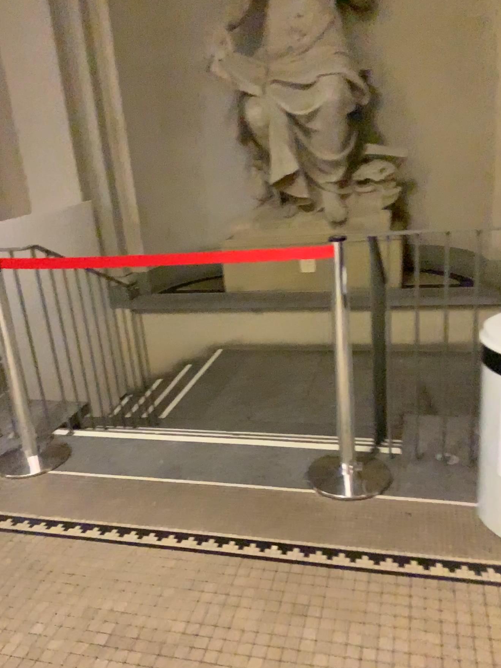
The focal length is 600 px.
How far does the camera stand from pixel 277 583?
1.98 m

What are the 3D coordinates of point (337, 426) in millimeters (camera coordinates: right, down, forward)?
(363, 386, 2500)

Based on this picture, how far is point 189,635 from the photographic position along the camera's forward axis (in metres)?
1.81

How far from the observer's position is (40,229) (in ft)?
15.8

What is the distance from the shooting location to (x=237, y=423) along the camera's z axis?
163 inches

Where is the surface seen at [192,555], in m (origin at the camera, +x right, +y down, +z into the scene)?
(-0.21, 0.79, 2.16)

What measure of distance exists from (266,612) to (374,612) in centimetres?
33

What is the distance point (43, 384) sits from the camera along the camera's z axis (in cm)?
483

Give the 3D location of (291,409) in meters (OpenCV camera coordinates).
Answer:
(0.30, 0.54, 4.31)

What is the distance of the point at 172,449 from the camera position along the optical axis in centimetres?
289

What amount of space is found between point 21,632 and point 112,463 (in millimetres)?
1029

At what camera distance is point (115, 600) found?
1.97 meters

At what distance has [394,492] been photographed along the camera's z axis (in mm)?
2410

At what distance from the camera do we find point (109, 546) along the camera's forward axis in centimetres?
225

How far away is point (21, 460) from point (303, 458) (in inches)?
53.3

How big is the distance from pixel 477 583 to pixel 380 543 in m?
0.34

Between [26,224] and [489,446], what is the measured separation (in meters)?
3.88

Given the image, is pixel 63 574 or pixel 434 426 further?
pixel 434 426

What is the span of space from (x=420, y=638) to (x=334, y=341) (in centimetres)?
109
